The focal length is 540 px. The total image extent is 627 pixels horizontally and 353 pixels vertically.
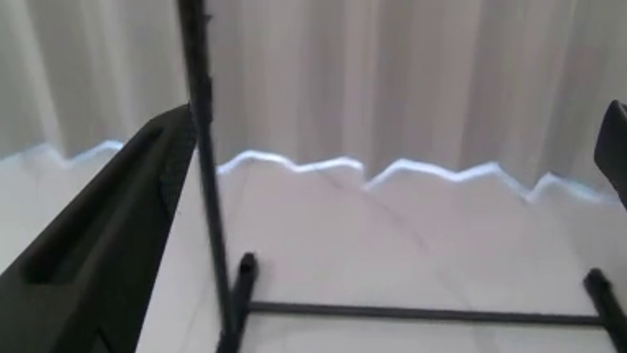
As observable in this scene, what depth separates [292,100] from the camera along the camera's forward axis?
134.0 centimetres

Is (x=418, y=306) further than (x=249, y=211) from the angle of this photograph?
No

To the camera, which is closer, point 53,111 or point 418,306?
point 418,306

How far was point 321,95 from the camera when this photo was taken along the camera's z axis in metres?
1.326

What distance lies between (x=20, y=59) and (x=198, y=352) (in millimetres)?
857

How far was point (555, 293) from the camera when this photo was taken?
3.560 ft

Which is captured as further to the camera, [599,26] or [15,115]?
[15,115]

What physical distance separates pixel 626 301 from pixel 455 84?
602 mm

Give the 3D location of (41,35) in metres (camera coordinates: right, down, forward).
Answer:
(-0.633, -0.335, 1.268)

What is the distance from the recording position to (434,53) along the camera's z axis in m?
1.234

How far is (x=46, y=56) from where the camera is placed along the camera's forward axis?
1.297 metres

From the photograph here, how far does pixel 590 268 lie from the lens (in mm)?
1135

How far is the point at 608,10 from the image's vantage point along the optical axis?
109.7cm

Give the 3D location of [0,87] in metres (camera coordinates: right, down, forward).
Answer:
(-0.773, -0.225, 1.361)

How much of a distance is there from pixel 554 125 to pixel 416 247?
0.455 meters

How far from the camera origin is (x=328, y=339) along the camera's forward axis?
1005 mm

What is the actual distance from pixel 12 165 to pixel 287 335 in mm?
893

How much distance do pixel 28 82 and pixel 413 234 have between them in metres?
1.022

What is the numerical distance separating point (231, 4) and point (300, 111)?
1.030 ft

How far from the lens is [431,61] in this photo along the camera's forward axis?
124.6 centimetres

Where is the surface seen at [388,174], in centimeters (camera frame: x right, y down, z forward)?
(20.6, -0.7, 140.2)
